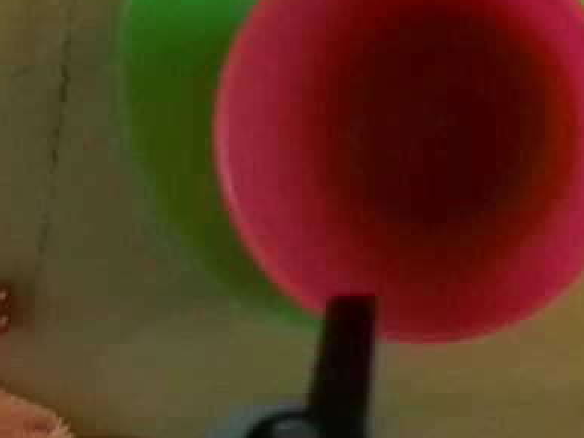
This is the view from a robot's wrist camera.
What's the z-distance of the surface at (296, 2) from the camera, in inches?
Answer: 8 inches
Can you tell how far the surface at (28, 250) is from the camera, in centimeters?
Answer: 32 centimeters
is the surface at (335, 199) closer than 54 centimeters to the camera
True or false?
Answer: True
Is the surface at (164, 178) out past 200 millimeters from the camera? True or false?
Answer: True
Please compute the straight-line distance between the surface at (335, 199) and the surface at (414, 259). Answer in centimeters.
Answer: 2 centimeters
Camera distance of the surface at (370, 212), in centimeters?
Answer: 28 centimeters
